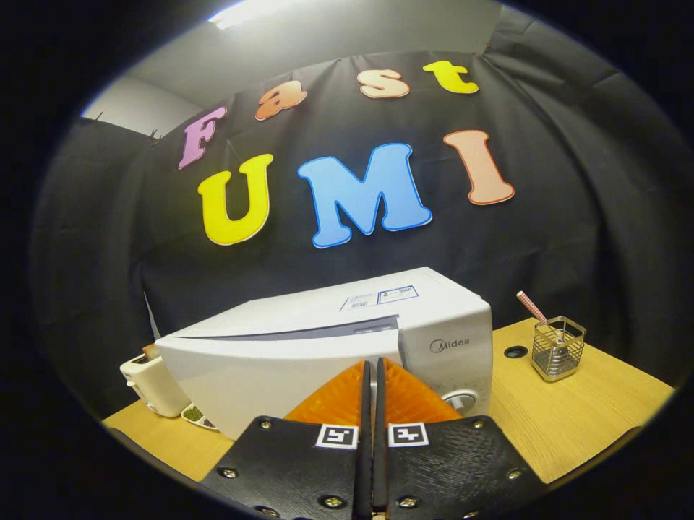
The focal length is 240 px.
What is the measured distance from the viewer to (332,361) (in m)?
0.14

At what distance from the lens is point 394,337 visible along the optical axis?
0.15 metres

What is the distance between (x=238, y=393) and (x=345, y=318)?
13.3cm

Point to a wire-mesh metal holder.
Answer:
(558, 348)

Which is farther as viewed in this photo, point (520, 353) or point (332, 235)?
point (332, 235)

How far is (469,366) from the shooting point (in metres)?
0.15

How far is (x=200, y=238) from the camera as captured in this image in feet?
2.42

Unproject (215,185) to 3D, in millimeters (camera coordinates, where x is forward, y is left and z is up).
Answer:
(730, 488, 309)

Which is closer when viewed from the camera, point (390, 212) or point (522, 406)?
point (522, 406)

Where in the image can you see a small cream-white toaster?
(149, 386)

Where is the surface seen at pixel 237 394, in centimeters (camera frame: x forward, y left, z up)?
(16.5, 10.5, -13.7)

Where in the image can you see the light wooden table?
(579,426)

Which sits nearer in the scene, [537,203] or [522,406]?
[522,406]

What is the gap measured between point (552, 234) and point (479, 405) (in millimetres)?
602

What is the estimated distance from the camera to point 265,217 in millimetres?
683

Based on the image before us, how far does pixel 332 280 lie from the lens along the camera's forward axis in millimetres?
640

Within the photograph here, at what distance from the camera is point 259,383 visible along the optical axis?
0.514 feet

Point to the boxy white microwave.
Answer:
[311, 339]

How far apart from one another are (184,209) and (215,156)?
260mm

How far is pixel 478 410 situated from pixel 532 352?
0.891ft

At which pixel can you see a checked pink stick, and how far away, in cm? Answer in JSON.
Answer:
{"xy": [531, 305], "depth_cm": 29.7}

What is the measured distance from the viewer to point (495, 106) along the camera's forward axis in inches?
20.17
